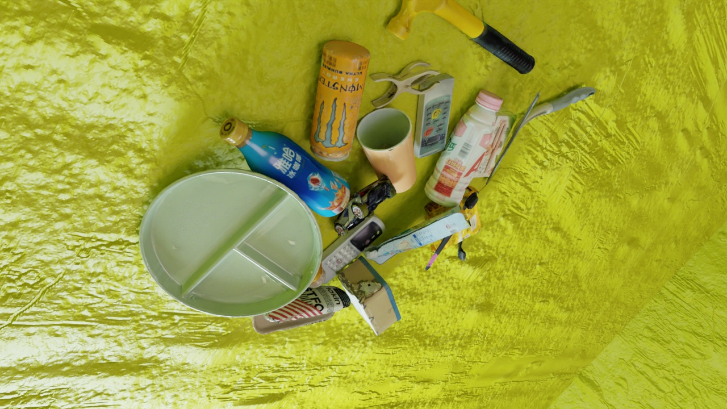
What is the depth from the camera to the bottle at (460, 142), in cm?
86.7
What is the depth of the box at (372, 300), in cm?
95.2
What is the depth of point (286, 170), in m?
0.649
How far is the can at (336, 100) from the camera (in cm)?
66.6
